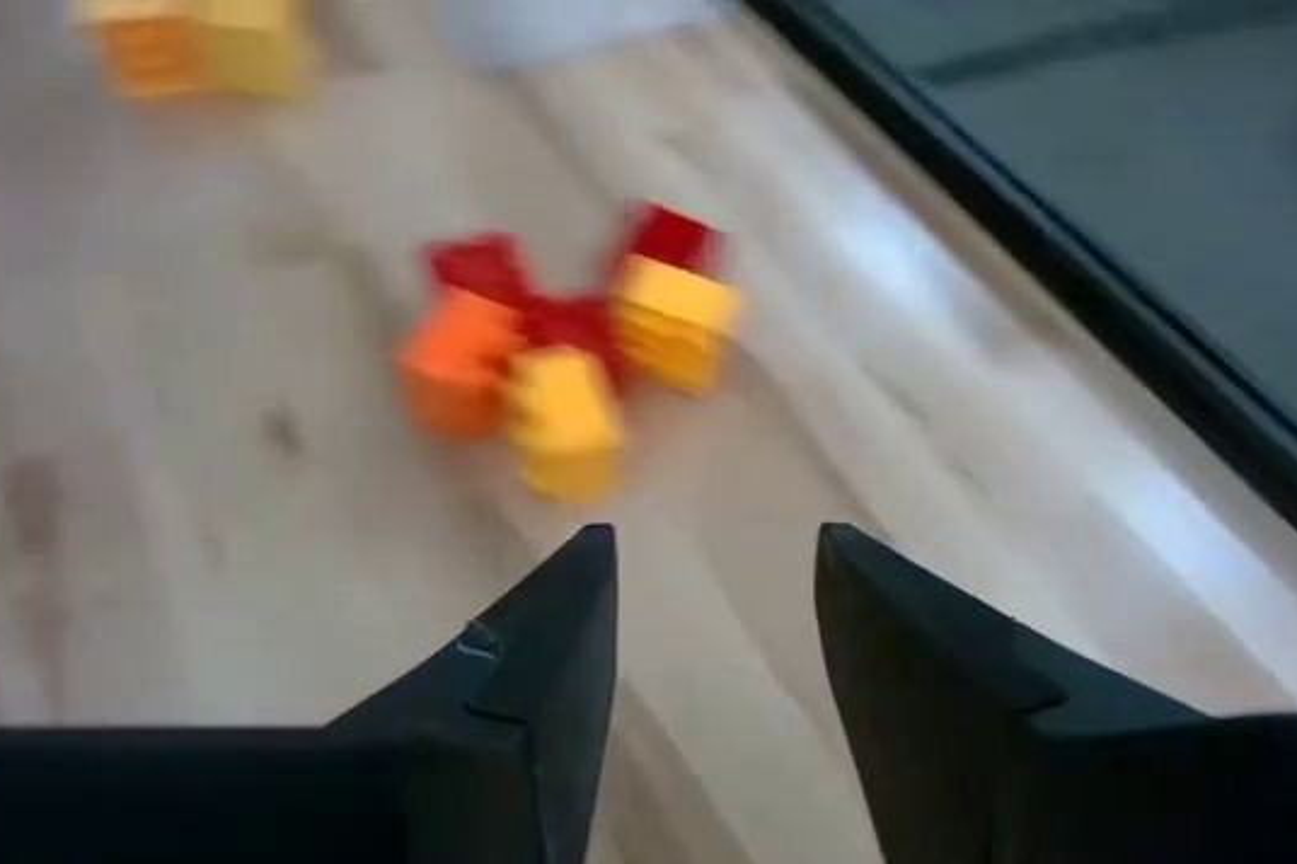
[INFO] true width of the orange block @ [451, 359]: 3.0 cm
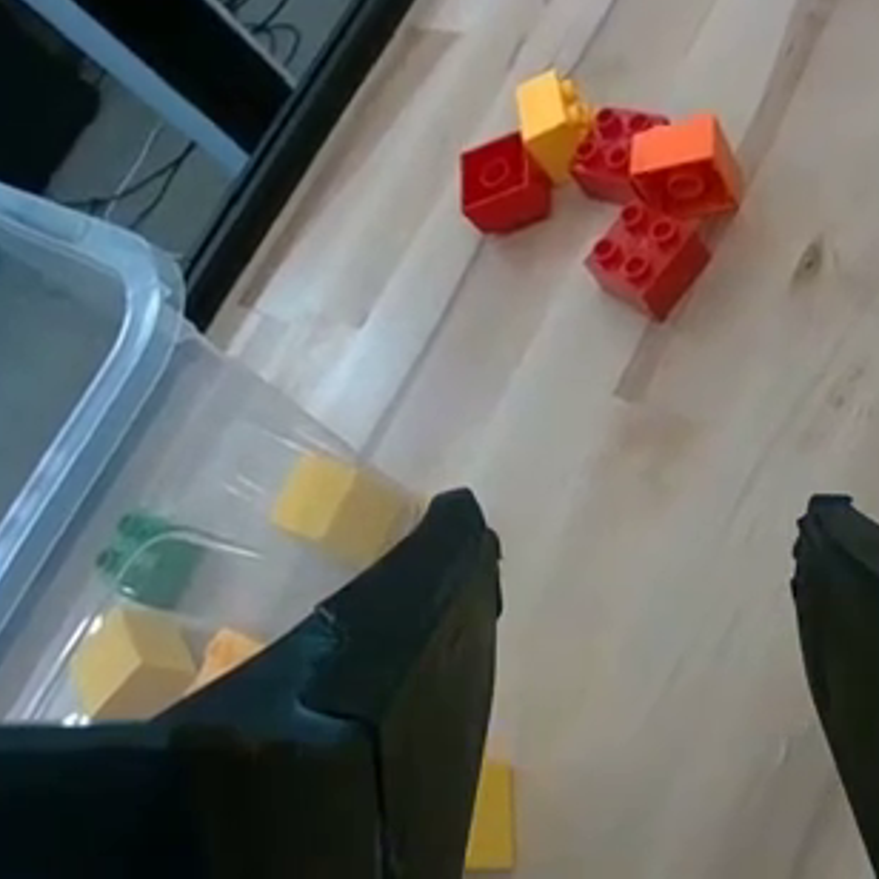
[INFO] true width of the yellow block @ [552, 112]: 2.8 cm
